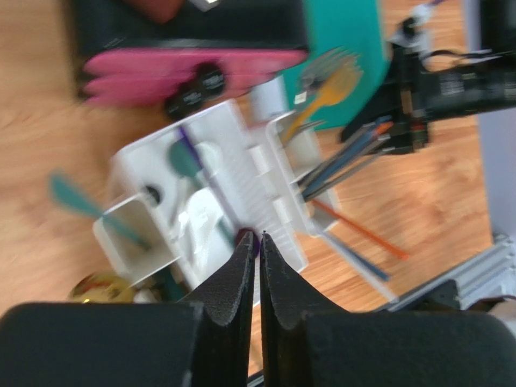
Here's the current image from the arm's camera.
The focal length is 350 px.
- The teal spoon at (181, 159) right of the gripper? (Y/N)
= N
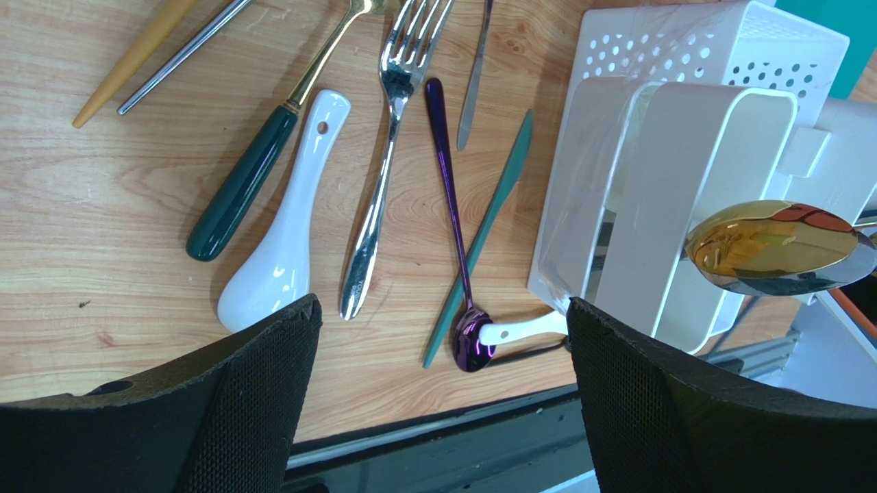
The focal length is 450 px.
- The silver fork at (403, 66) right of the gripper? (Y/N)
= N
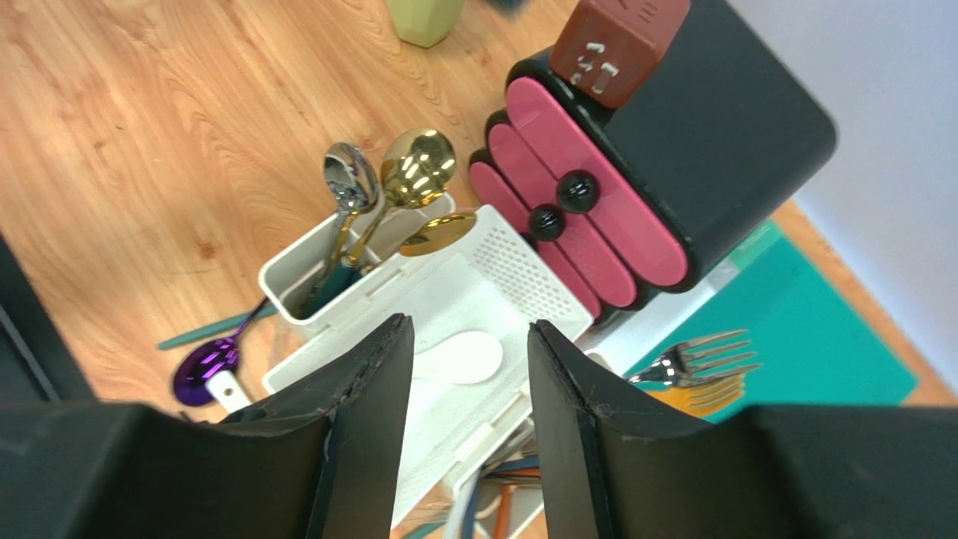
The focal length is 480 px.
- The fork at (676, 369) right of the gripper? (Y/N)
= Y
